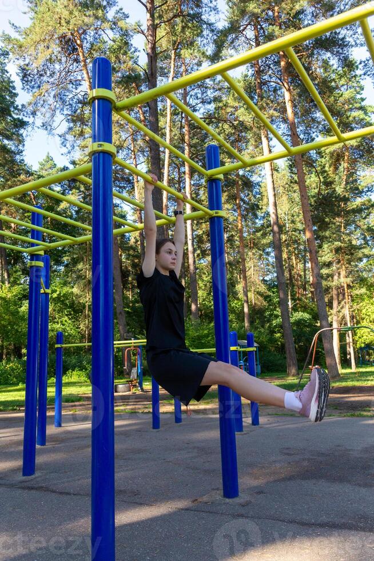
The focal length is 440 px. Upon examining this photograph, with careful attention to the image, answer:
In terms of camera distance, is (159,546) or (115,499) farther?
(115,499)

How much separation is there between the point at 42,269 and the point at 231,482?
234cm

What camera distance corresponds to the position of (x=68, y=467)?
3.87m

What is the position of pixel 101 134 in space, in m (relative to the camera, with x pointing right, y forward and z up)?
(-0.41, 2.09, 0.70)

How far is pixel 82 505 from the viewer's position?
2.80 metres

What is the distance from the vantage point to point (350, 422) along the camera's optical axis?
5789 millimetres

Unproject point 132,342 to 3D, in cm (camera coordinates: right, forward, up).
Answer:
(-79, 644, -91)

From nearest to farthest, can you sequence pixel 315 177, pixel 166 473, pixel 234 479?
pixel 234 479 → pixel 166 473 → pixel 315 177

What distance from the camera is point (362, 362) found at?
27.2 meters

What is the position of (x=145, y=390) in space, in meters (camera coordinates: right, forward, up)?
(-1.20, 12.68, -3.17)

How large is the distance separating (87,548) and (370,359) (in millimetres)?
28048

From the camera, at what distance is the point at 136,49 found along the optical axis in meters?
13.5

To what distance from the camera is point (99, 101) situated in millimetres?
2094

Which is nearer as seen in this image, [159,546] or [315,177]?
[159,546]

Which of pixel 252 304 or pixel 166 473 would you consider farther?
pixel 252 304

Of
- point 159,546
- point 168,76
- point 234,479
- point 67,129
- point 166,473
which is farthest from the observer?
point 168,76

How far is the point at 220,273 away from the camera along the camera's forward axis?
3.16 m

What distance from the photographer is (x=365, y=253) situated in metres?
25.0

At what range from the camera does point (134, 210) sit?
21562 mm

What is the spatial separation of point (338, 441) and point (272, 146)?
560 inches

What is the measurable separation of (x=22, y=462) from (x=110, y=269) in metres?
2.74

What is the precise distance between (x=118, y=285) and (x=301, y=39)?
51.9ft

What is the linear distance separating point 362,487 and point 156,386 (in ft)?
10.2
